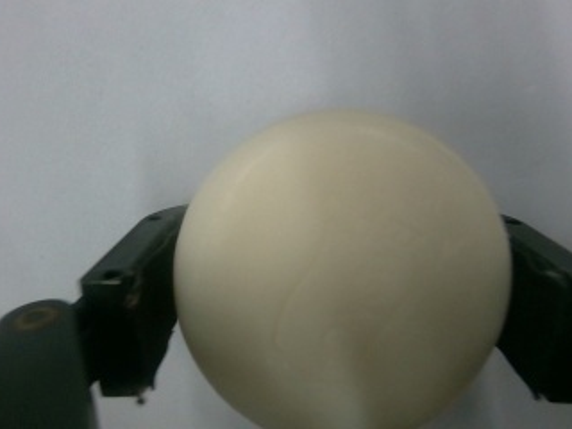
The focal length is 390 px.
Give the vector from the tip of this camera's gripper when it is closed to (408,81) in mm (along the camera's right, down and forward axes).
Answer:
(24, -42, -8)

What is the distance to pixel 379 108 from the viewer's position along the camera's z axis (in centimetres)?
10.5

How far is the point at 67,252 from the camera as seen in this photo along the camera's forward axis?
4.31 inches

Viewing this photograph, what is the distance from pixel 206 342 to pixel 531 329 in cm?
5.7

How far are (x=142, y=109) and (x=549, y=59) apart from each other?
0.364ft

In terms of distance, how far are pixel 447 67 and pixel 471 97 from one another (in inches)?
0.41

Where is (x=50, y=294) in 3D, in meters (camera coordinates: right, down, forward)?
(-0.067, 0.023, 0.110)

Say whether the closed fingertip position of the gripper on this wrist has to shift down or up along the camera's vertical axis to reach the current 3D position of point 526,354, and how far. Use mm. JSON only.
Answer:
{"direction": "down", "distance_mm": 19}

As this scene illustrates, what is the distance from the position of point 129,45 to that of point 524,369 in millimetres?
119

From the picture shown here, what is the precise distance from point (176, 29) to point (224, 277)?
0.075m

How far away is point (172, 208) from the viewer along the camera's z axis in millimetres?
107

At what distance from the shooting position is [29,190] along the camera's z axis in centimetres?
10.8

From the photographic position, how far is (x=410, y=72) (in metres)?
0.104

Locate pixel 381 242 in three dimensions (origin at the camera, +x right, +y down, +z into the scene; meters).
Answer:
(0.015, 0.004, 0.061)

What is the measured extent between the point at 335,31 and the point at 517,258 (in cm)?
7.2

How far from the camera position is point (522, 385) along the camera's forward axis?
11.0 cm

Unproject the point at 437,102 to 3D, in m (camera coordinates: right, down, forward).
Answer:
(0.041, -0.030, 0.105)

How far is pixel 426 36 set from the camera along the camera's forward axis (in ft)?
0.339

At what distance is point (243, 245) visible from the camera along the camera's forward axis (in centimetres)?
6.3

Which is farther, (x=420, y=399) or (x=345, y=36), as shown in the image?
(x=345, y=36)

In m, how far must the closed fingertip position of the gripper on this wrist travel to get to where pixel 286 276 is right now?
0.052

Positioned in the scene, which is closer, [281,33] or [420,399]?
[420,399]

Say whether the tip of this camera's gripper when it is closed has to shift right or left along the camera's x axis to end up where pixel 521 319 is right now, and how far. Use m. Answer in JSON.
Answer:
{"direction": "right", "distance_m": 0.034}

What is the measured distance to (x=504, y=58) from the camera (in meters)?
0.103

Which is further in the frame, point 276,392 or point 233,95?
point 233,95
